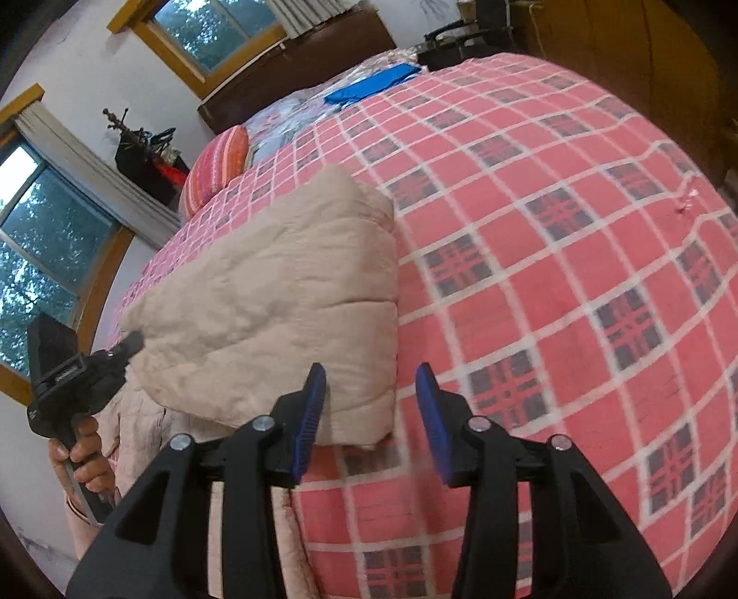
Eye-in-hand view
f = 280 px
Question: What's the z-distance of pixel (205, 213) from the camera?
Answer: Estimated at 57.3 centimeters.

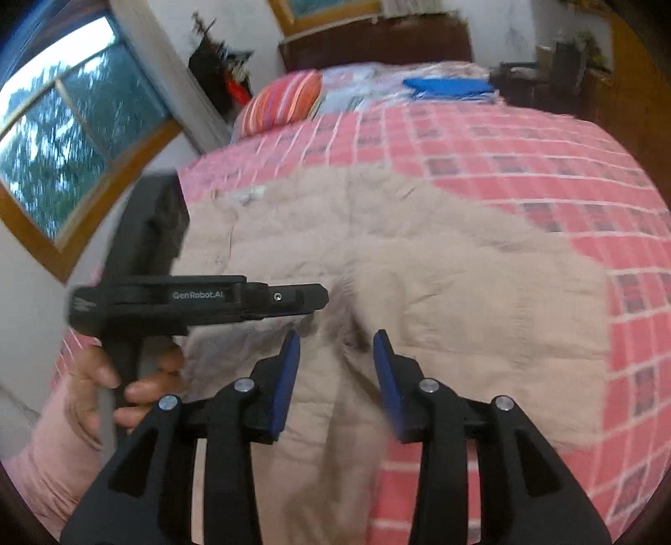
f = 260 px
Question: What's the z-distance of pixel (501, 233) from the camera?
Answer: Estimated at 22.6 centimeters.

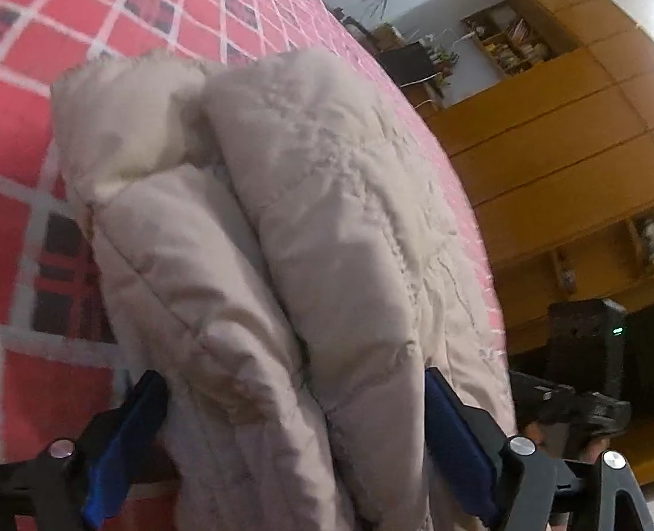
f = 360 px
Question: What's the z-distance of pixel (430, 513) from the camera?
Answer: Estimated at 8.5 centimeters.

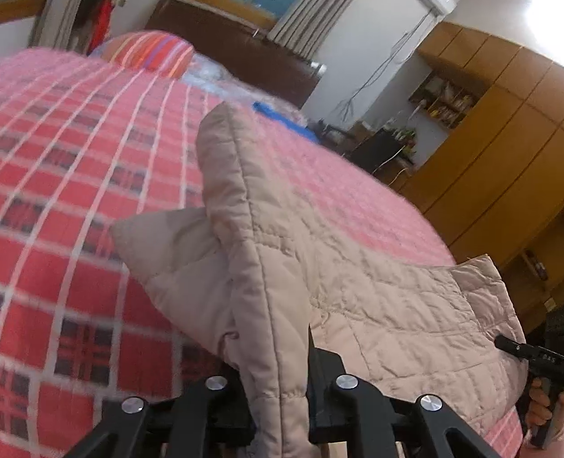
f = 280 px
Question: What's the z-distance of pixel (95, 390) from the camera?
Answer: Estimated at 12.1 centimeters.

